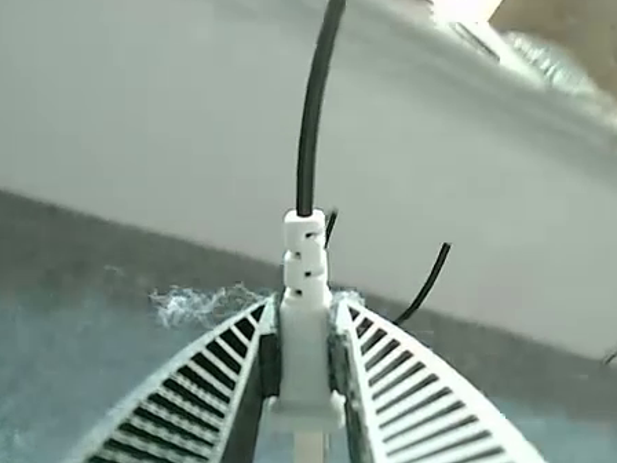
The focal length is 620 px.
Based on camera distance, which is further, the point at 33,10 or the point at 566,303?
the point at 566,303

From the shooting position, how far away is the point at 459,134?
0.538m

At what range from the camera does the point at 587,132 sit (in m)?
0.504

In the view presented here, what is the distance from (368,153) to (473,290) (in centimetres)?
21.4

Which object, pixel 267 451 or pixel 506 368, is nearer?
pixel 267 451

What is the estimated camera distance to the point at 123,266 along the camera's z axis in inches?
20.09

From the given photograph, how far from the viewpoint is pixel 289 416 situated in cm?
13.5

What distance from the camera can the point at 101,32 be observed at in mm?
444

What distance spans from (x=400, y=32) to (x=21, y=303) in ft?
1.067

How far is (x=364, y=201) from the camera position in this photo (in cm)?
56.9

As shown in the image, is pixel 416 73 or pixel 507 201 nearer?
pixel 416 73

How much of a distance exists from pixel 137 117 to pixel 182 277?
13.7 centimetres

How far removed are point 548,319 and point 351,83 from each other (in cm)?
38.1

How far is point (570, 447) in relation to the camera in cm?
59.4

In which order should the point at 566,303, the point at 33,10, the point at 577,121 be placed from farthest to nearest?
1. the point at 566,303
2. the point at 577,121
3. the point at 33,10

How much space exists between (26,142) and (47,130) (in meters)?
0.020

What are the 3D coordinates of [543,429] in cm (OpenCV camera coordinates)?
(22.6, 19.0, 59.7)

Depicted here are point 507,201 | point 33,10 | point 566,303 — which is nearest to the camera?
point 33,10

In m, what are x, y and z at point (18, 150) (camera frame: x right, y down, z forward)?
(-0.225, -0.063, 0.491)

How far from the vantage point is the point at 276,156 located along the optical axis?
0.526 m

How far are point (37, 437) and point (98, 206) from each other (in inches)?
8.36

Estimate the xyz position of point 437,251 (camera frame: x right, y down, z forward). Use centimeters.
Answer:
(12.9, 2.0, 61.8)

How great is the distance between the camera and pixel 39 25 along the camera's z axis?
0.436 m
